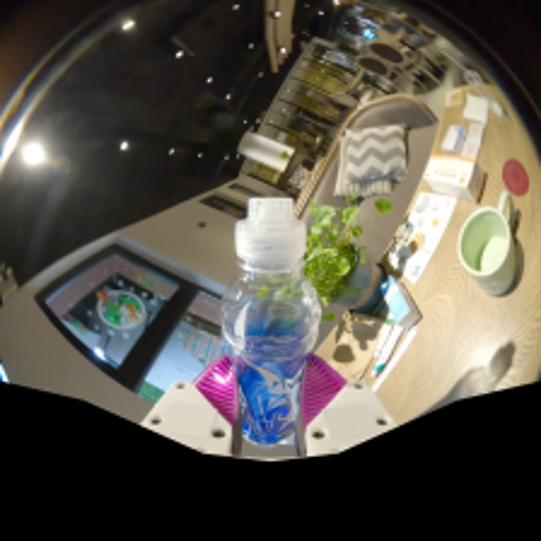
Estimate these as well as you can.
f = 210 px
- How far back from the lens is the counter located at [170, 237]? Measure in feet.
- 7.0 feet
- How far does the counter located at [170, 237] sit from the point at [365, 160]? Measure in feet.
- 6.7 feet
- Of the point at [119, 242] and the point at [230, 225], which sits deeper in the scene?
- the point at [230, 225]
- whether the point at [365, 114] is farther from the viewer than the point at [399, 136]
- yes
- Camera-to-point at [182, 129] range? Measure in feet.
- 9.0 feet
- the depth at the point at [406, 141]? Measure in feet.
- 2.8 feet
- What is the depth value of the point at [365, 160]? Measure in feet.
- 3.2 feet
